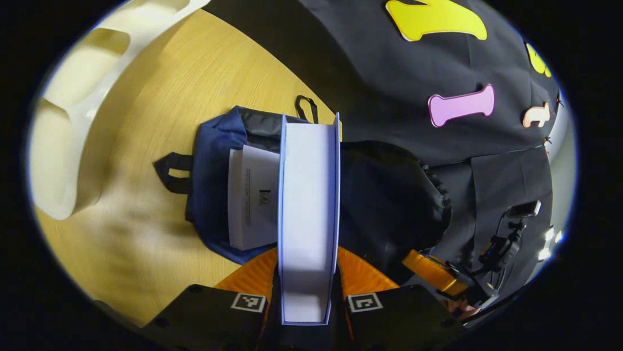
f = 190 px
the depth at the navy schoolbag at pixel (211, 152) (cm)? 24.2 centimeters
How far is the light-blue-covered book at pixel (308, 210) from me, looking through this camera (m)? 0.118 meters
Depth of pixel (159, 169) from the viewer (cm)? 18.7 centimeters
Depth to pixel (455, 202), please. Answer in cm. 69.5 centimeters
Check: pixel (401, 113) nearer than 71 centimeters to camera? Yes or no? yes
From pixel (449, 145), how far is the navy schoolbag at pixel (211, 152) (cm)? 86.4 centimeters
